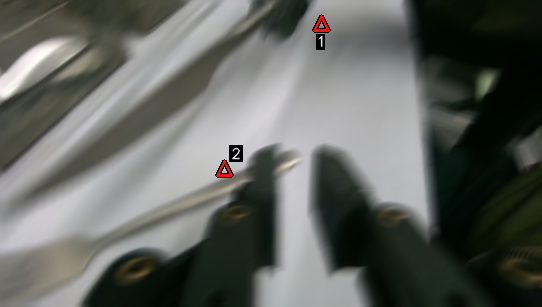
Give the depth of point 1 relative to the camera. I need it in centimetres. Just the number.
32.0
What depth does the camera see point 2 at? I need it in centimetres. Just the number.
18.7
